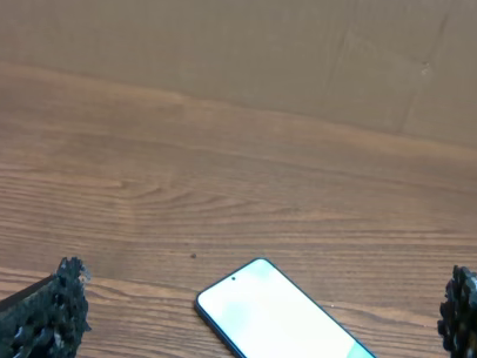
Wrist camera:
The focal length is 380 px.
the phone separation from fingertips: 19.9 cm
